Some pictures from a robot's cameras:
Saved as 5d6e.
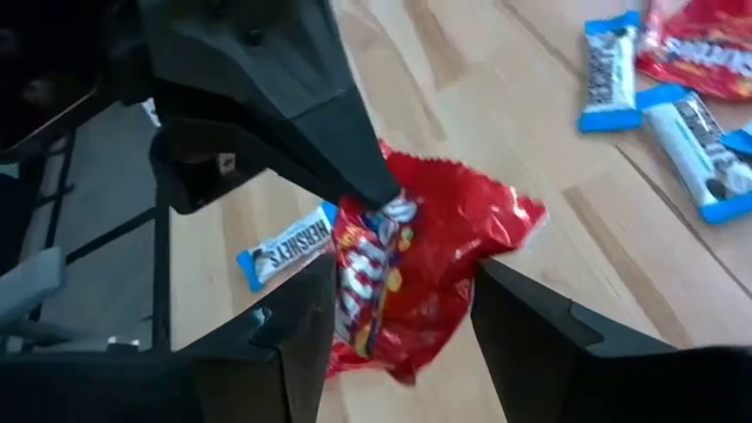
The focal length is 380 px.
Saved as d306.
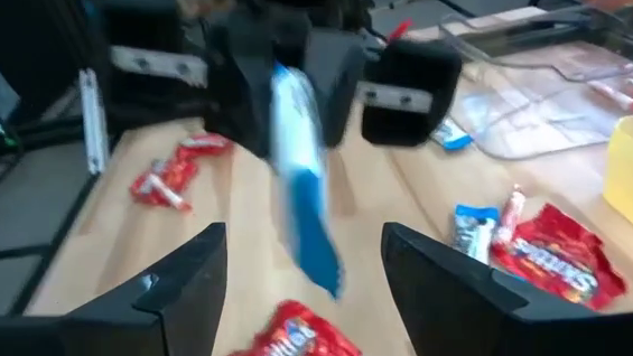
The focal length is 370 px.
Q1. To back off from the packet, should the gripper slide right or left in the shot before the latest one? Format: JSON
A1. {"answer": "left"}

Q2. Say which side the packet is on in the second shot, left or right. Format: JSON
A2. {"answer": "right"}

